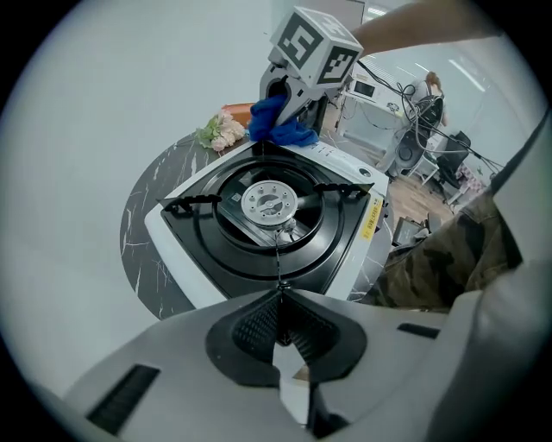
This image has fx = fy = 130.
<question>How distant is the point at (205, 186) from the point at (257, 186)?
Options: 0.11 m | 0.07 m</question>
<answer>0.07 m</answer>
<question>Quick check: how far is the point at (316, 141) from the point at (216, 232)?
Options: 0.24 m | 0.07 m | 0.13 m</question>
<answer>0.24 m</answer>
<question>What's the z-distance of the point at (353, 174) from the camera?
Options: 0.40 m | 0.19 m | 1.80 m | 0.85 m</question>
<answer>0.19 m</answer>
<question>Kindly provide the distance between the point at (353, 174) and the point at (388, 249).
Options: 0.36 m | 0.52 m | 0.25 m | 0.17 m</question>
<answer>0.17 m</answer>
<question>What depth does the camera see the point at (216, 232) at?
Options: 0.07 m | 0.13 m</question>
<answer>0.13 m</answer>
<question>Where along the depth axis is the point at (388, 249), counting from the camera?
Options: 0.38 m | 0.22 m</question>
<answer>0.22 m</answer>
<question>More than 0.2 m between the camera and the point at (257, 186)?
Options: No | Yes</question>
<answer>No</answer>
